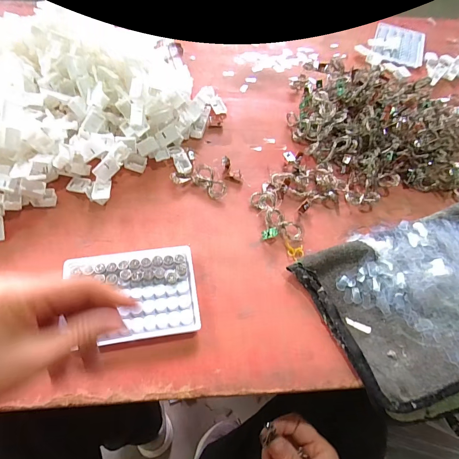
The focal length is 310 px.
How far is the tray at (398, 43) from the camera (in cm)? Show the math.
Opposite edges: (373, 39), (423, 52)
Real size ≈ 9.9 cm
Size in the image = √((423 - 373)² + (52 - 39)²) = 52 px
Distance = focal length × real size / size in the image = 310 × 9.9 / 52 = 59.0 cm
